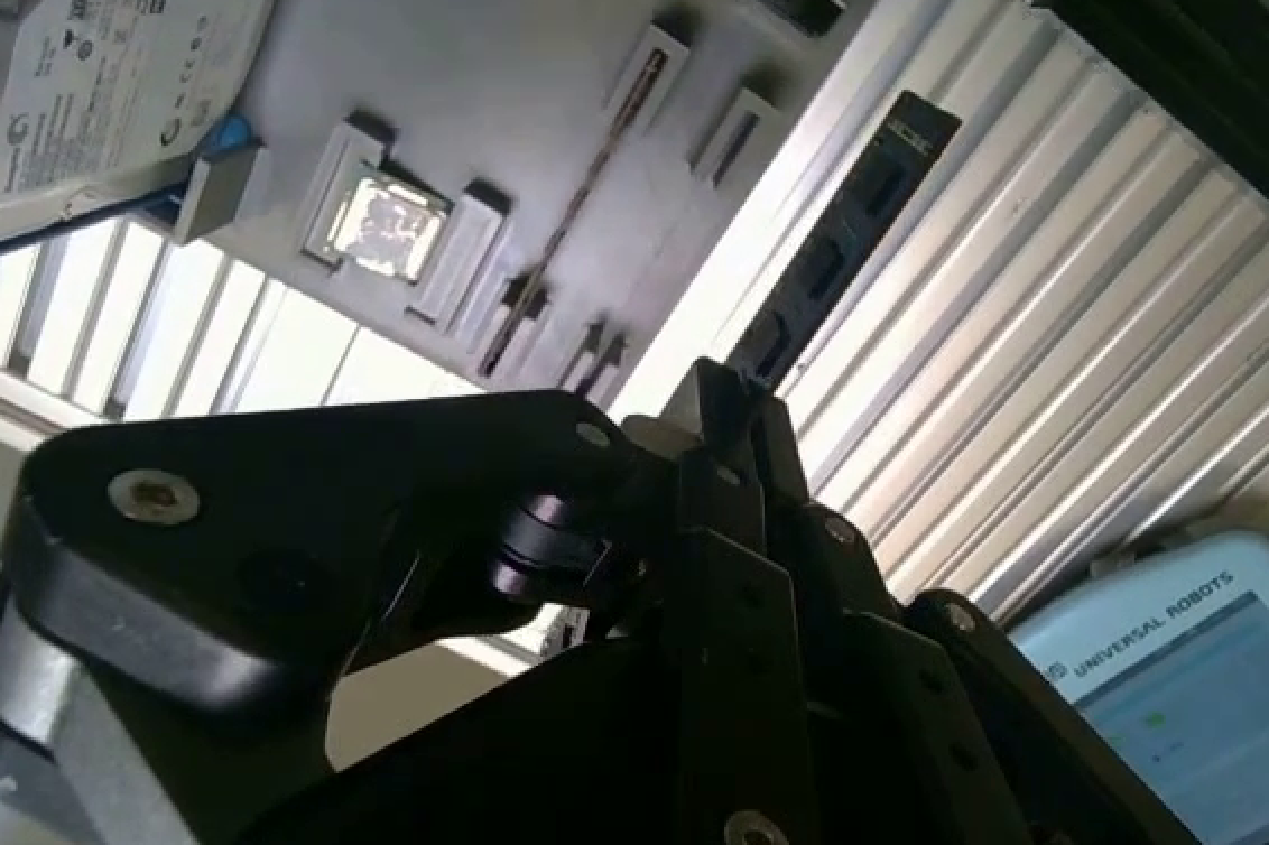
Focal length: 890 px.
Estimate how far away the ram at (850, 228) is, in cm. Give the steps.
Real size: about 5.2 cm
Edges: (753, 375), (932, 107)
Size in the image = sqrt((932 - 753)^2 + (375 - 107)^2) = 322 px
Depth = focal length * real size / size in the image = 890 * 5.2 / 322 = 14.4 cm
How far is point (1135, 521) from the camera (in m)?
0.400
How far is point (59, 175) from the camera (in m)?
0.237
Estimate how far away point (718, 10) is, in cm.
30.0
